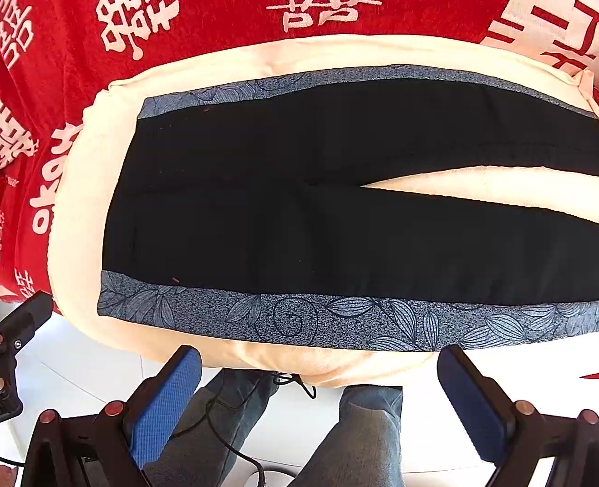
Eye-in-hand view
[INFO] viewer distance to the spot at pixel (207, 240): 30.8 cm
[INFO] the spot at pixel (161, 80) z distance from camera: 40.1 cm
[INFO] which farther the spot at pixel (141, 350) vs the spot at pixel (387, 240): the spot at pixel (141, 350)
